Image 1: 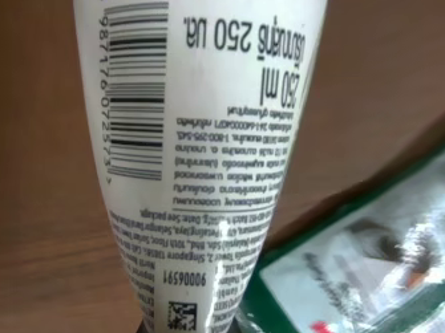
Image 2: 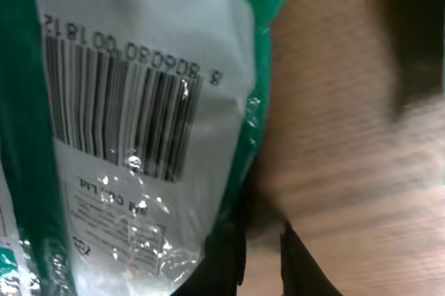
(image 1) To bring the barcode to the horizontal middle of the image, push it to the right.
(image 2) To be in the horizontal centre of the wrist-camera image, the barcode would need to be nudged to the right.
